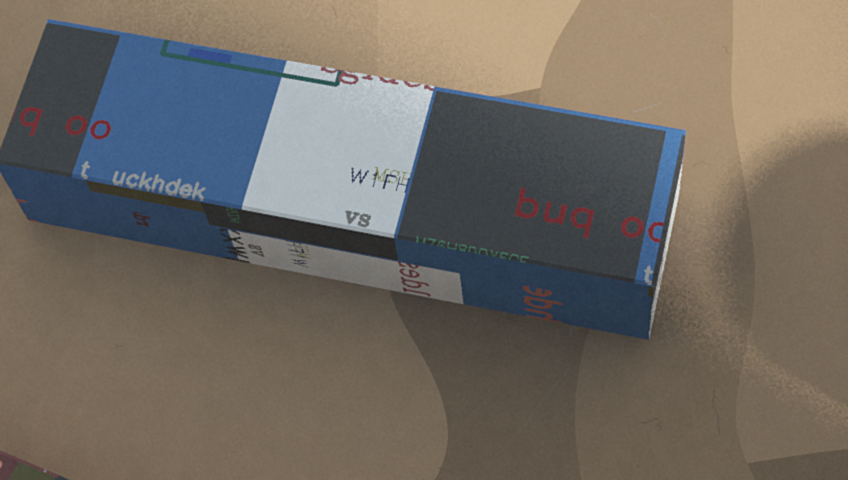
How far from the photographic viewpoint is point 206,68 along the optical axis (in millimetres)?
534

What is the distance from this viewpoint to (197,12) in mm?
586

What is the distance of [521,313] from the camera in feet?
1.754

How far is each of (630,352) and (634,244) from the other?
4.0cm

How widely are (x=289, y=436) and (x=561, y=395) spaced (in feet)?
0.243

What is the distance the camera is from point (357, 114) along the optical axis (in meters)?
0.525

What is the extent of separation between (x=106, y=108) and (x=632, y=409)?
0.163m

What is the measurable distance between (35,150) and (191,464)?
94 mm

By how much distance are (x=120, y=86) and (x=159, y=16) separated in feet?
0.192

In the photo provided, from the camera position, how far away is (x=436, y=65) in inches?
22.54

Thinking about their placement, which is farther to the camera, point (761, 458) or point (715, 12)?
point (715, 12)

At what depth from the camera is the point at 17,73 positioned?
0.581 meters

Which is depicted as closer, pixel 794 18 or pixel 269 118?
pixel 269 118

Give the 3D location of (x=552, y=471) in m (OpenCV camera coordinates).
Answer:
(0.034, 0.061, 0.517)

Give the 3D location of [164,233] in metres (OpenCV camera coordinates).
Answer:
(-0.072, -0.002, 0.544)

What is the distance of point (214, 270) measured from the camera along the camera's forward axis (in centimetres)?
54.9

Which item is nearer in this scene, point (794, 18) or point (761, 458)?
point (761, 458)

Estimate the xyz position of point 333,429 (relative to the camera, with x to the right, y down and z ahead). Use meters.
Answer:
(-0.024, 0.051, 0.526)

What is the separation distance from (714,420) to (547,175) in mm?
79

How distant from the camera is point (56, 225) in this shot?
1.829 ft

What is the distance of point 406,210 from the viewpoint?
0.512 metres
